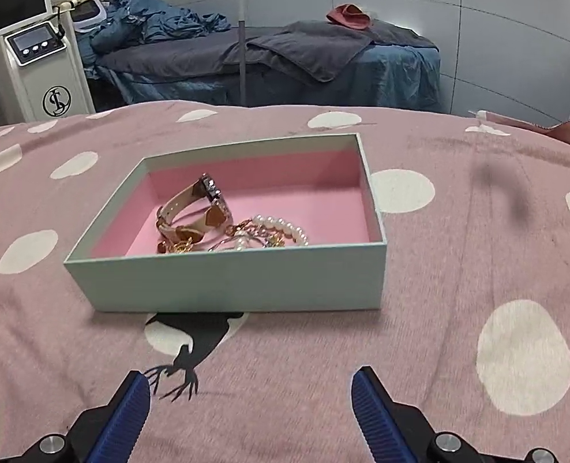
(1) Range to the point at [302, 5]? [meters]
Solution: Approx. 1.474 m
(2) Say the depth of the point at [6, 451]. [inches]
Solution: Approx. 4.9 in
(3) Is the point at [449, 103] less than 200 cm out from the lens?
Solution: Yes
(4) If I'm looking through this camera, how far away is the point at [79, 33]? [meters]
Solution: Approx. 1.551 m
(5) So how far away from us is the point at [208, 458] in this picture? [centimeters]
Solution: Approx. 13.4 cm
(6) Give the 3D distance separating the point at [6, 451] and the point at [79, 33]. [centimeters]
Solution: Approx. 216.0 cm
